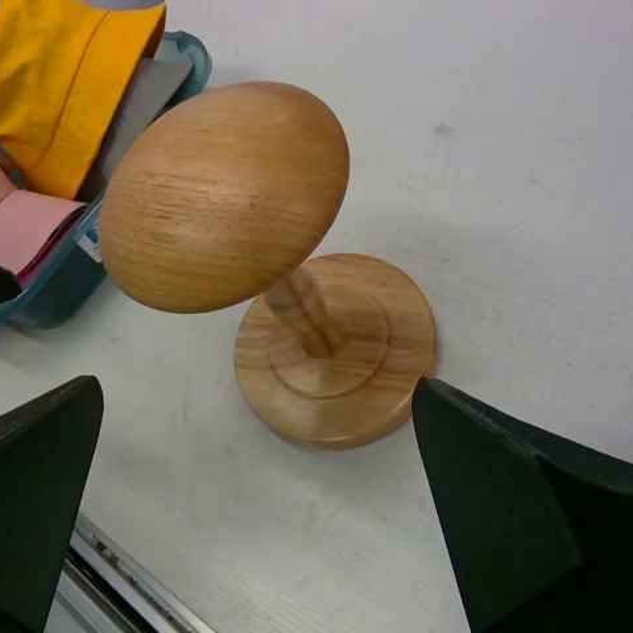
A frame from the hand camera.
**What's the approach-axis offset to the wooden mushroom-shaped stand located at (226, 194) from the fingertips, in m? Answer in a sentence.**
Looking down the gripper's axis, the fingertips are behind the wooden mushroom-shaped stand located at (226, 194) by 0.082 meters.

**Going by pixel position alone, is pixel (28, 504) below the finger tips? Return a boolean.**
True.

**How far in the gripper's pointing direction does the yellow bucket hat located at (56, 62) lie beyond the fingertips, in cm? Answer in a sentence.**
The fingertips would draw level with the yellow bucket hat located at (56, 62) after a forward move of 37.9 centimeters.

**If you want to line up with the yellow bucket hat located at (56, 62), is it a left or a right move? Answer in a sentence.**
The yellow bucket hat located at (56, 62) lies to the gripper's left.

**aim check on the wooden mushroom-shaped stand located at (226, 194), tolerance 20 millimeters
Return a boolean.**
True

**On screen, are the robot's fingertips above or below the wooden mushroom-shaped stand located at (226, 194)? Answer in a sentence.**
The robot's fingertips appear below the wooden mushroom-shaped stand located at (226, 194) in the image.

